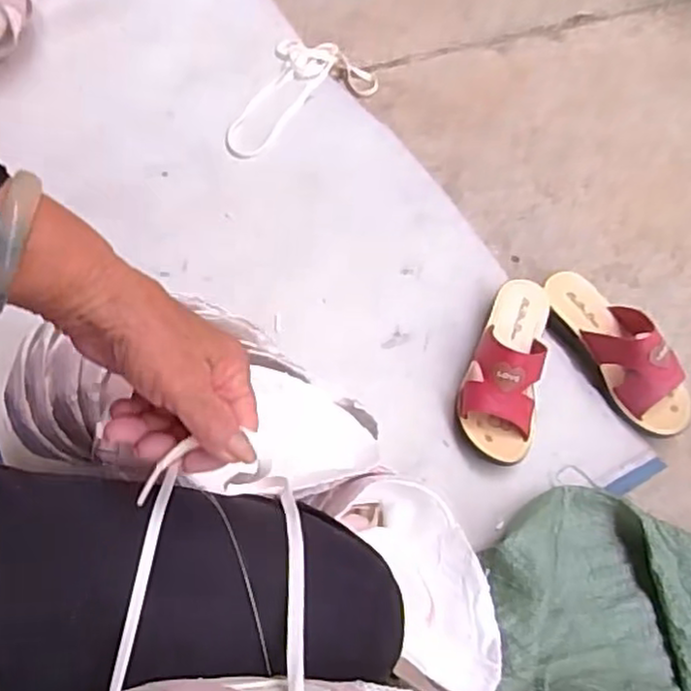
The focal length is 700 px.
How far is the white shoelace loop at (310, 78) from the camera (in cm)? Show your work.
Opposite edges: (226, 151), (373, 73)
Real size ~ 23.2 cm
Size in the image = sqrt((373 - 226)**2 + (151 - 73)**2) = 166 px
Depth = focal length * real size / size in the image = 700 * 23.2 / 166 = 97.8 cm
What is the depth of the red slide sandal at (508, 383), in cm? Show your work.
Opposite edges: (519, 279), (488, 460)
Real size ~ 21.0 cm
Size in the image = sqrt((519 - 488)**2 + (460 - 279)**2) = 184 px
Depth = focal length * real size / size in the image = 700 * 21.0 / 184 = 79.9 cm
